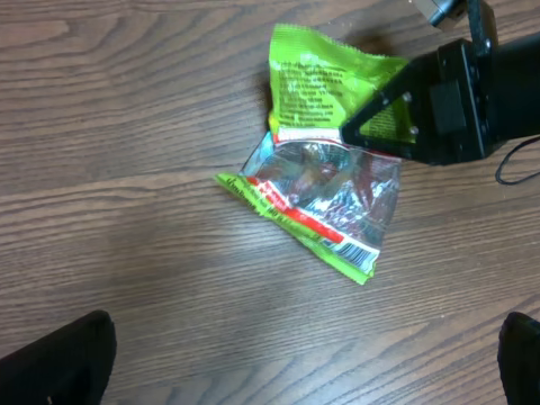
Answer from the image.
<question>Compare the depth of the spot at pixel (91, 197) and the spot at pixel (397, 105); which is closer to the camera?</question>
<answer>spot at pixel (397, 105)</answer>
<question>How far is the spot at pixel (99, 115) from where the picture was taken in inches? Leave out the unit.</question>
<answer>11.2</answer>
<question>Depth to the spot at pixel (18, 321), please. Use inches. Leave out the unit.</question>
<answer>10.8</answer>
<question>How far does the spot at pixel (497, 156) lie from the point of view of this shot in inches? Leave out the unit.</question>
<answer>12.3</answer>
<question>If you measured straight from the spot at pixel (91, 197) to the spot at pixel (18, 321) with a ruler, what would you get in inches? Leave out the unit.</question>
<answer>3.9</answer>
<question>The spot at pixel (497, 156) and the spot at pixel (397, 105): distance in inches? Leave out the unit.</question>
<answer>5.8</answer>
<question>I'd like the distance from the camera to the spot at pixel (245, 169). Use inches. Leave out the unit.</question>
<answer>11.4</answer>
